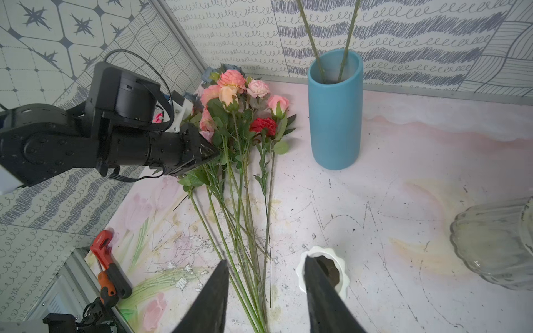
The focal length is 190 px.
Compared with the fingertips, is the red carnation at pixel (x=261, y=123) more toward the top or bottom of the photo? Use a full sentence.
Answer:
The red carnation at pixel (x=261, y=123) is closer to the top edge than the fingertips.
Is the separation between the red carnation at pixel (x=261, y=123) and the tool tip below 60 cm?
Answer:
yes
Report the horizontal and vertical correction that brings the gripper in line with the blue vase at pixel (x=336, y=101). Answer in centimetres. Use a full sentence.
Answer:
To point right at the blue vase at pixel (x=336, y=101), I need to shift 10 cm to the right and 4 cm up.
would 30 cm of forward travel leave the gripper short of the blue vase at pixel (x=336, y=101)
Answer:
no
